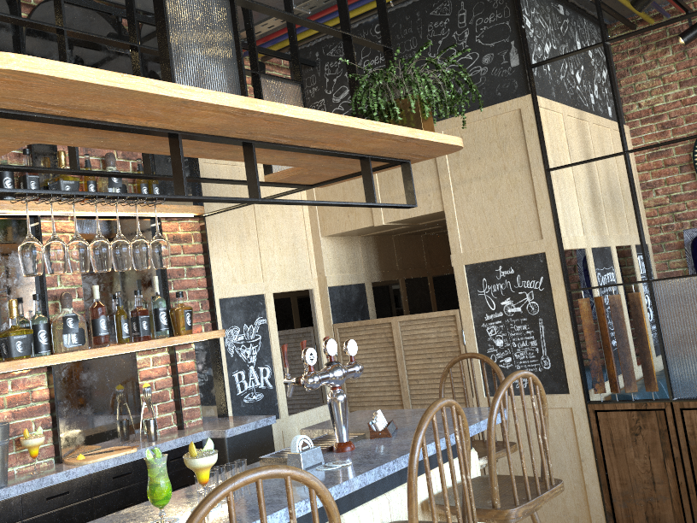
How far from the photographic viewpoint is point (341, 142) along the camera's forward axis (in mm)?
2902

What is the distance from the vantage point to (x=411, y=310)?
5.89 m

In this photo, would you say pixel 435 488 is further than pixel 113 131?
Yes

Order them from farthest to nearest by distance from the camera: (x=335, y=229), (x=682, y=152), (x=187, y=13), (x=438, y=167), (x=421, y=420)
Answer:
(x=682, y=152) > (x=335, y=229) > (x=438, y=167) > (x=187, y=13) > (x=421, y=420)

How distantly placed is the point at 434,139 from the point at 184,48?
3.79ft

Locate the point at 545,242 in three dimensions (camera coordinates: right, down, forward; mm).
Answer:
(1075, -108, 4183)

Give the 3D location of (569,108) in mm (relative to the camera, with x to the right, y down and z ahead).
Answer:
(1351, -943, 4647)

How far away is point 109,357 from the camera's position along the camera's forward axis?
3.74m

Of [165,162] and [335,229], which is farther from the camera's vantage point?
[335,229]

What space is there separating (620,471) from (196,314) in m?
2.39

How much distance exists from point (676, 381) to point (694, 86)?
2.50 metres

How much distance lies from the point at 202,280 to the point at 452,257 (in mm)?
1481

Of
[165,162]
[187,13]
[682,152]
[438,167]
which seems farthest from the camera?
[682,152]

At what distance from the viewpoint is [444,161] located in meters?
4.53

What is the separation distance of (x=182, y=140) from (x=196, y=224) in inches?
73.4

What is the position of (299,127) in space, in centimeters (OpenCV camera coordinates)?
(-17, -46, 257)

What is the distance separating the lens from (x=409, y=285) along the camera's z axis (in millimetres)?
5927

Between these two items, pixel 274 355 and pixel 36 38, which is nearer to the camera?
pixel 36 38

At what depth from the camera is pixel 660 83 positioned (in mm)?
5472

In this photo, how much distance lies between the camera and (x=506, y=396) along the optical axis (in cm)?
364

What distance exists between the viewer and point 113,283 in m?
3.82

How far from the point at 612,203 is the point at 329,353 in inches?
114

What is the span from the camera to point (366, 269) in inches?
216
